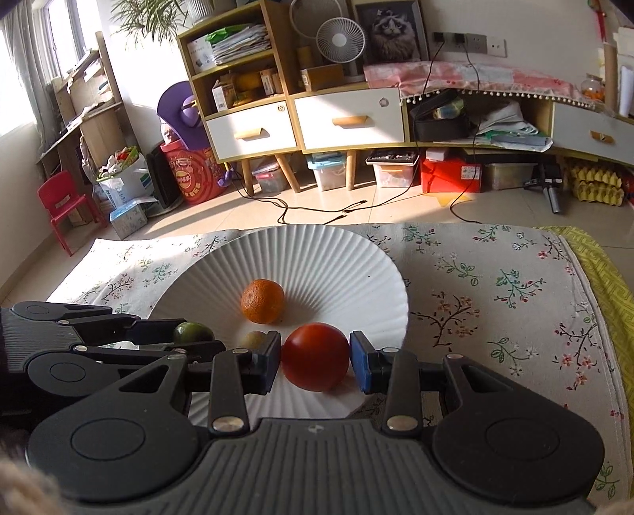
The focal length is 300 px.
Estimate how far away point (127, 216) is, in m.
1.291
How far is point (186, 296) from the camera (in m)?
0.254
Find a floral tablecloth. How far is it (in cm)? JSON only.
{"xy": [495, 300], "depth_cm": 20.9}
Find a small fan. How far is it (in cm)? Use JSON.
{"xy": [339, 40], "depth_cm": 81.1}
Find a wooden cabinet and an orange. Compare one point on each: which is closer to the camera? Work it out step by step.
Wooden cabinet: at (349, 119), depth ≈ 89.5 cm
Orange: at (262, 300), depth ≈ 22.7 cm
Comparison: 22.7 < 89.5
Answer: orange
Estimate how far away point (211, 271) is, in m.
0.272
